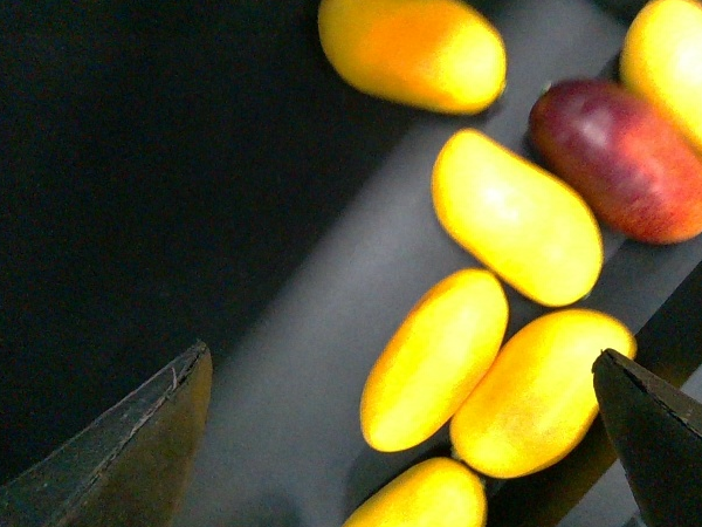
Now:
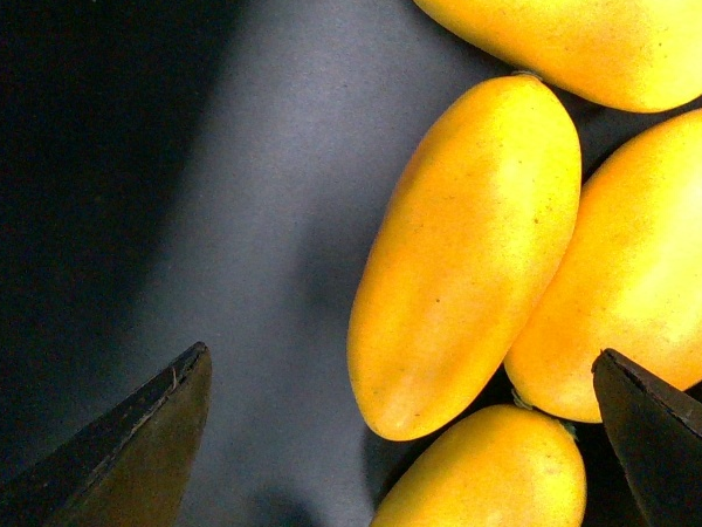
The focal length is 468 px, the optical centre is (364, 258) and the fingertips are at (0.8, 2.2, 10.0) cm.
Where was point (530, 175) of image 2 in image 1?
[475, 319]
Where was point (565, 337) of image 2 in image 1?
[484, 414]
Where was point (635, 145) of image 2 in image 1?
[537, 321]
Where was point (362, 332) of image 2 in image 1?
[374, 383]
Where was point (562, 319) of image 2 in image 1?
[483, 402]
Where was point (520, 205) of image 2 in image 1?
[466, 333]
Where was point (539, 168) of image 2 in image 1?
[481, 317]
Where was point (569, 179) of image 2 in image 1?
[496, 327]
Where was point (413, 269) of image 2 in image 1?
[408, 352]
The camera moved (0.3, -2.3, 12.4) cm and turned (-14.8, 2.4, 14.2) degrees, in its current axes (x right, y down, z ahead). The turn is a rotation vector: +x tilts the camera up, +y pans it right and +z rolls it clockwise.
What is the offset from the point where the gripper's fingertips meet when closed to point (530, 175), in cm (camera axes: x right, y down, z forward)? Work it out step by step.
Same point in image 1: (475, 319)
Lens distortion: small
Without the rotation = (475, 319) rotated by (14.8, -2.4, -14.2) degrees = (452, 172)
Shift in x = 452 - 530 = -78 px
Pixels from centre = 452 - 364 = 88 px
Depth = (focal length · move right - pixels from centre · move ahead) / shift = (468 · 0.3 - 88 · 12.4) / (-78) = (140.4 - 1091.2) / (-78) = -950.8 / (-78) = 12.2 cm
Right of the camera = (x - centre x) · depth / focal length = (530 - 364) · 12.2 / 468 = 4.3 cm
Down from the camera = (y - centre y) · depth / focal length = (175 - 258) · 12.2 / 468 = -2.2 cm
From the fingertips = (right, down, depth) - fingertips = (4.3, -2.2, 12.2) - (0.8, 2.2, 10.0) = (3.5, -4.4, 2.2) cm
Between the fingers? no
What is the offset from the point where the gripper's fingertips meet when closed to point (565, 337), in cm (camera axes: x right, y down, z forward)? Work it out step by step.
Same point in image 1: (484, 414)
Lens distortion: small
Without the rotation = (484, 414) rotated by (14.8, -2.4, -14.2) degrees = (477, 258)
Shift in x = 477 - 565 = -88 px
Pixels from centre = 477 - 364 = 113 px
Depth = (focal length · move right - pixels from centre · move ahead) / shift = (468 · 0.3 - 113 · 12.4) / (-88) = (140.4 - 1401.2) / (-88) = -1260.8 / (-88) = 14.3 cm
Right of the camera = (x - centre x) · depth / focal length = (565 - 364) · 14.3 / 468 = 6.1 cm
Down from the camera = (y - centre y) · depth / focal length = (337 - 258) · 14.3 / 468 = 2.4 cm
From the fingertips = (right, down, depth) - fingertips = (6.1, 2.4, 14.3) - (0.8, 2.2, 10.0) = (5.3, 0.2, 4.3) cm
Between the fingers? no
